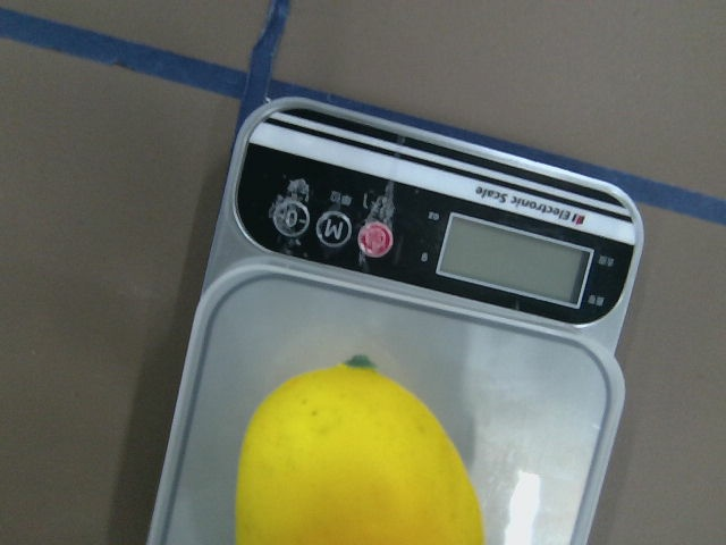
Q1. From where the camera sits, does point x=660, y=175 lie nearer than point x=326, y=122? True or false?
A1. False.

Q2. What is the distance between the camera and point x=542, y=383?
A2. 183 mm.

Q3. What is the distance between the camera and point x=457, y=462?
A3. 166 mm.

